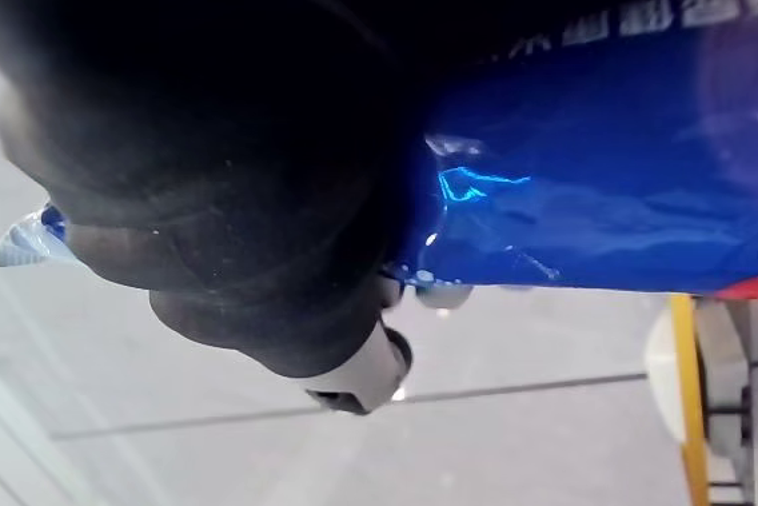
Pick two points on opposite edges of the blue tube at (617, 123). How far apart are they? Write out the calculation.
Actual size ≈ 4.4 cm
Edges: (617, 8), (617, 289)
Size in the image = 289 − 8 = 281 px
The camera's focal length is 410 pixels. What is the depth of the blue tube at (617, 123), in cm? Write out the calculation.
Distance = focal length × actual size / size in the image = 410 × 4.4 / 281 = 6.4 cm
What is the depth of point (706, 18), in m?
0.052
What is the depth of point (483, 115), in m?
0.068
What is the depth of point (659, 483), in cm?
56.4
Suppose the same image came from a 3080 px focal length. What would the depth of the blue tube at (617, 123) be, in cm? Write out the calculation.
Distance = focal length × actual size / size in the image = 3080 × 4.4 / 281 = 48.2 cm
